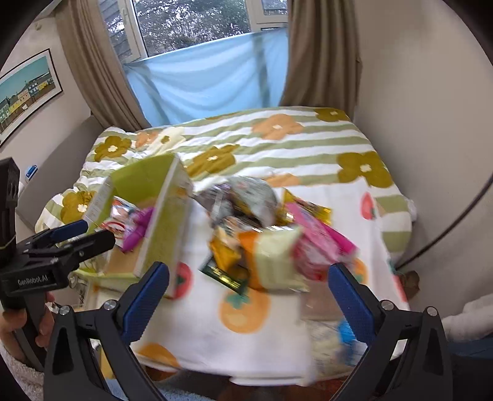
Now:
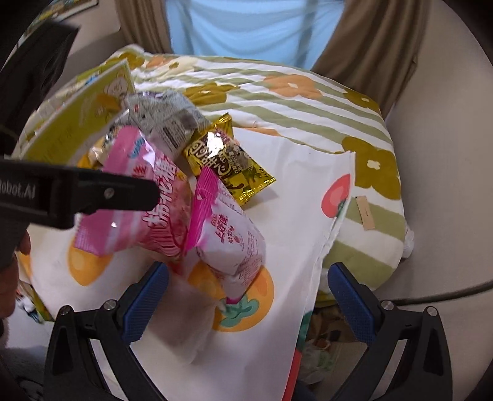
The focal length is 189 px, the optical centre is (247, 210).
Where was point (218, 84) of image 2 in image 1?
[218, 147]
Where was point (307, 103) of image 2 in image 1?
[296, 139]
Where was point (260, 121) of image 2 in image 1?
[274, 170]
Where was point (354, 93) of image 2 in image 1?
[322, 110]
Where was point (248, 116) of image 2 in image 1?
[263, 169]
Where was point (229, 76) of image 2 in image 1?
[222, 136]
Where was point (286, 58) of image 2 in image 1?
[252, 100]
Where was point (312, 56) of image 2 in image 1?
[274, 91]
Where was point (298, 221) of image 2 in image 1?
[357, 229]
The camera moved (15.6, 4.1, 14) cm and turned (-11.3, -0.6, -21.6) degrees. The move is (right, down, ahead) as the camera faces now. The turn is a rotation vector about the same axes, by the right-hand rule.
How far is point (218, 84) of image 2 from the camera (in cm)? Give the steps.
In image 1: (218, 147)
Lens distortion: too large to triangulate
Depth by eye: about 70.7 cm
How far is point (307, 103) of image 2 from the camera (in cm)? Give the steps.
In image 1: (296, 139)
Lens distortion: too large to triangulate
Depth by eye: about 65.8 cm
